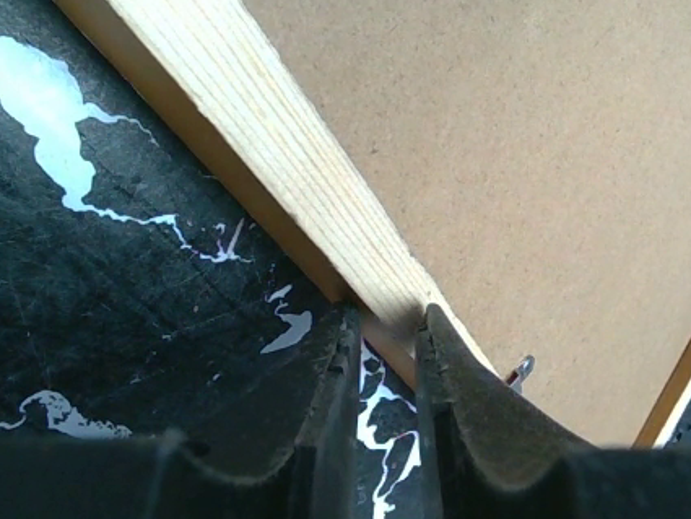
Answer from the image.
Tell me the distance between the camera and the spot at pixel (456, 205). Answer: roughly 0.16 m
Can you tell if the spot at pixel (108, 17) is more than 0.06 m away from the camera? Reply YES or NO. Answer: YES
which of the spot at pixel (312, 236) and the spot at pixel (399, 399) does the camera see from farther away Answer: the spot at pixel (399, 399)
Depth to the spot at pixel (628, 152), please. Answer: roughly 0.21 m
